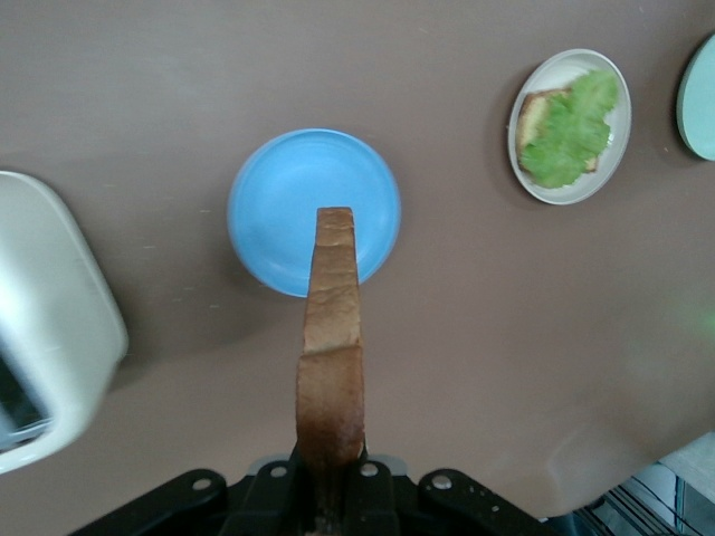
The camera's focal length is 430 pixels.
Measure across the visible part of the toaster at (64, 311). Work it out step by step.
Actual size ~ 23.0 cm
Edge pixels: (64, 203), (64, 447)
Size in the image = 447 - 203 = 244 px
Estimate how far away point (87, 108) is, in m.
0.423
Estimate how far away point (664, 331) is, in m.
0.806
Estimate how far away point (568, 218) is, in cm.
65.4
